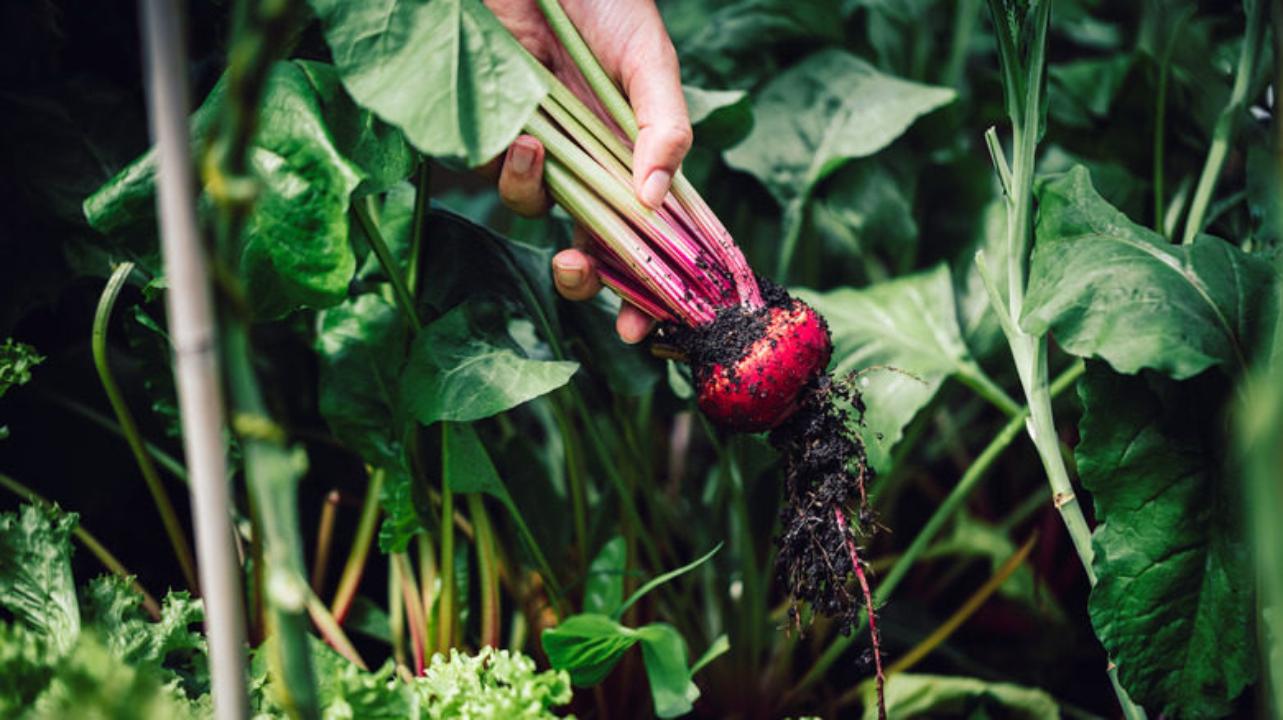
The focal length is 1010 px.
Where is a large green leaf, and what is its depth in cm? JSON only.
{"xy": [288, 194], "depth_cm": 43.7}
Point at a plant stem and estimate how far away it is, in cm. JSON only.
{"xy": [135, 431], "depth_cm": 52.8}
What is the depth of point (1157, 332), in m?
0.424
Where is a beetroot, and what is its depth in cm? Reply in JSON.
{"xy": [727, 344], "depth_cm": 49.9}
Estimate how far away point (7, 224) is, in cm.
63.1
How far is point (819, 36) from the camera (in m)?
0.756
